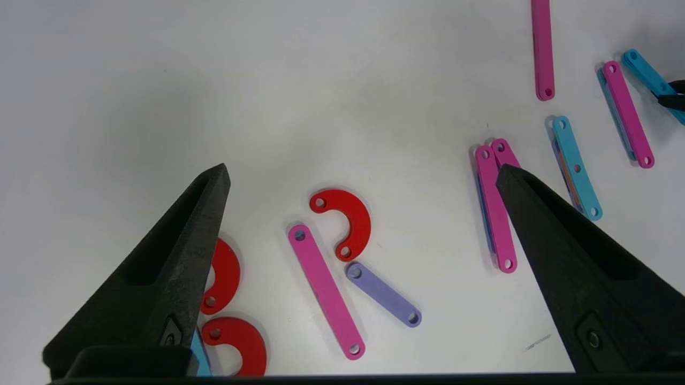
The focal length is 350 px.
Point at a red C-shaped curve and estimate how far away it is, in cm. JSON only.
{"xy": [332, 199], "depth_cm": 31.9}
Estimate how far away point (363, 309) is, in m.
0.321
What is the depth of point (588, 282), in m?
0.080
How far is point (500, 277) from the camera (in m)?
0.353
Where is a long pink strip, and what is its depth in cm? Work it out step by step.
Pixel: (486, 162)
Opposite edges: (482, 145), (508, 273)
Size in the image = √((508 - 482)² + (273 - 145)²) = 131 px
True size ≈ 13.1 cm
Depth = focal length × true size / size in the image = 350 × 13.1 / 131 = 35.0 cm
